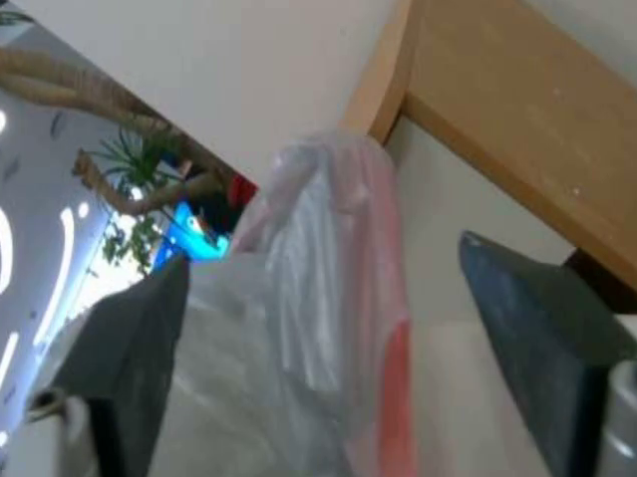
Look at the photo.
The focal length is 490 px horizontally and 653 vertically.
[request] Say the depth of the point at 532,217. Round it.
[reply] 38 cm
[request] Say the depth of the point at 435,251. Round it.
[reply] 41 cm
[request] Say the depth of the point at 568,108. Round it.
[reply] 49 cm
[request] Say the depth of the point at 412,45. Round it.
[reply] 40 cm
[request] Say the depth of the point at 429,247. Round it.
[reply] 41 cm
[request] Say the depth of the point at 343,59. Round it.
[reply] 74 cm
